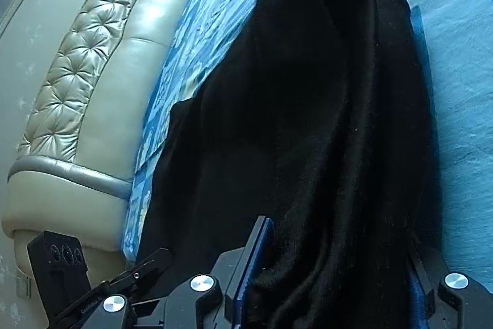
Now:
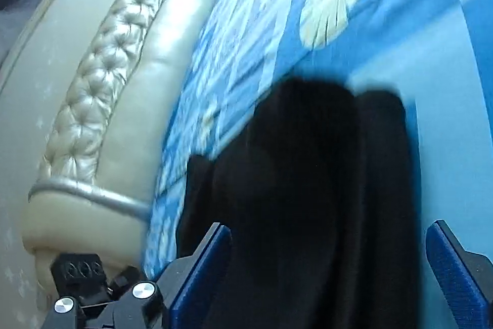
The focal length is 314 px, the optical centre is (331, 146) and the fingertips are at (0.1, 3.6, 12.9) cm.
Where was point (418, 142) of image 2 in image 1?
[425, 40]
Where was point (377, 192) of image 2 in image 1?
[388, 70]
